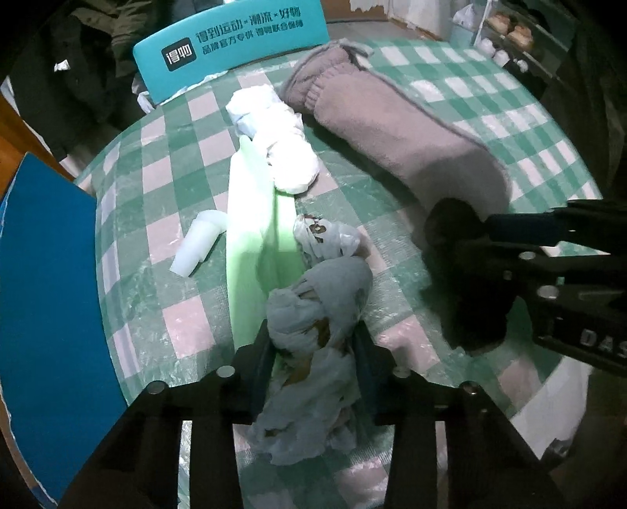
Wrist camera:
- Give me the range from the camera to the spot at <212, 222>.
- The depth of the spot at <212, 222> is 14.9 cm.
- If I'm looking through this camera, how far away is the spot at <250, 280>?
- From the viewpoint of this photo, the spot at <250, 280> is 14.3 cm away.
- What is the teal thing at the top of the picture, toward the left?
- It is a teal box with Chinese writing on it.
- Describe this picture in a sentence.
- A black gripper holds a crumpled grey plastic bag over a table with a green and white checked cloth, with other bags, a grey fabric item and a teal box around it.
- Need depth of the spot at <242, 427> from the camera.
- Measured from the camera, the spot at <242, 427> is 11.3 cm away.
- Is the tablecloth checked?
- Yes, it is.
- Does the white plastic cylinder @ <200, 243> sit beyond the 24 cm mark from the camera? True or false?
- False.
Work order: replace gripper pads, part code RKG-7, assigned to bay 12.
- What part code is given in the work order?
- The part code is RKG-7.
